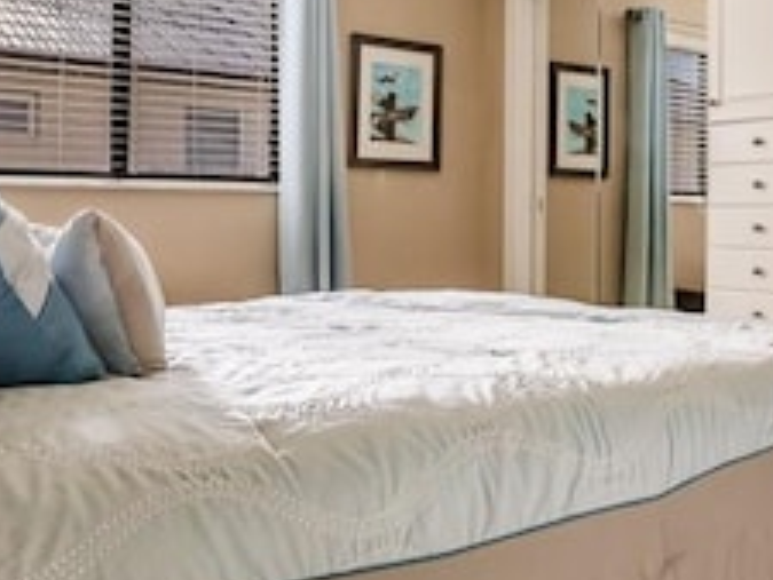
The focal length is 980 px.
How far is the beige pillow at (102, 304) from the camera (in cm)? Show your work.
Opposite edges: (74, 215), (160, 370)
True size ≈ 25.8 cm
Size in pixels = √((160 − 74)² + (370 − 215)²) = 177 px
Distance = focal length × true size / size in pixels = 980 × 25.8 / 177 = 142.8 cm
